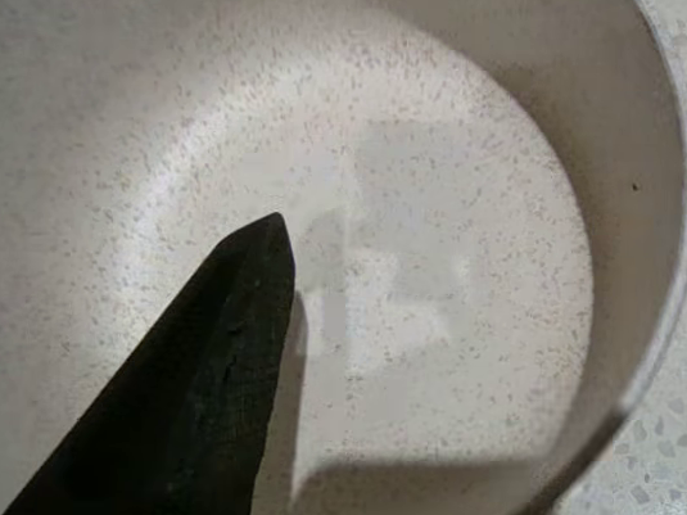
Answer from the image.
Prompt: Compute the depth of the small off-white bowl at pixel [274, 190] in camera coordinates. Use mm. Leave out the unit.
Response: 187

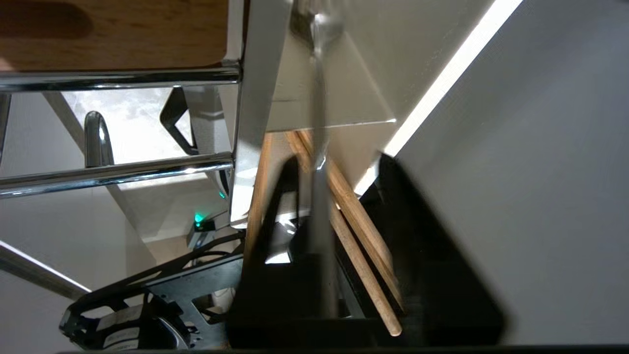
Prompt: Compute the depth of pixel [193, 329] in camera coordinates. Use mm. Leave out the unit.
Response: 422

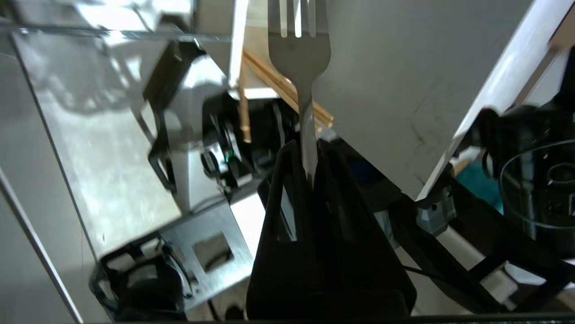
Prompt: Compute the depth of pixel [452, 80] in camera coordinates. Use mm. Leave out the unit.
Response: 221

